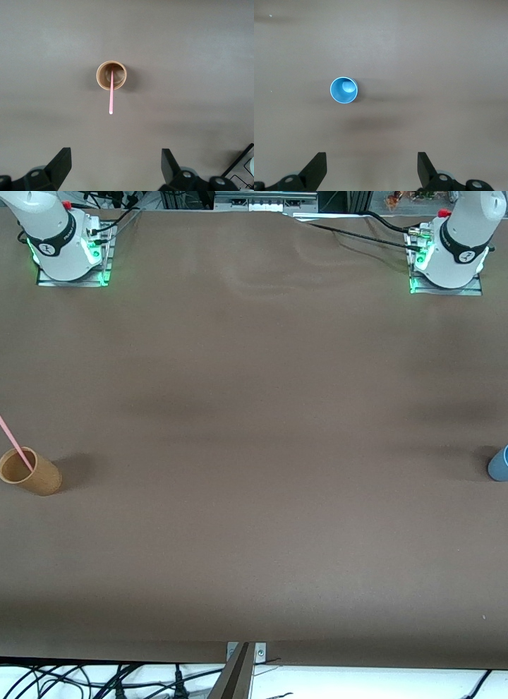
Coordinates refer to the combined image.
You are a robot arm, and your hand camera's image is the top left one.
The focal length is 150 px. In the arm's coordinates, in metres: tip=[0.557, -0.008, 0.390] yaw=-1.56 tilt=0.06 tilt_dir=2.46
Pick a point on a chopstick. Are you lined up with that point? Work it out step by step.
Chopstick: pixel (111, 93)
Spot straight below the gripper: (127, 95)
Error right in the image: about -0.037 m
Error up in the image: about 0.029 m
Image right, in the arm's axes = (cos(yaw), sin(yaw)) = (cos(-1.56), sin(-1.56)) = (0.011, -1.000)
Image up, in the arm's axes = (-sin(yaw), cos(yaw)) = (1.000, 0.011)
Move = error right * image right + error up * image up = -0.037 * (0.011, -1.000) + 0.029 * (1.000, 0.011) = (0.029, 0.037) m
Goal = tip + move = (0.557, -0.008) + (0.029, 0.037) = (0.586, 0.029) m
Distance to move = sqrt(0.029^2 + 0.037^2) = 0.047 m
Lined up (within 0.02 m)? 0.047 >= 0.02, so no
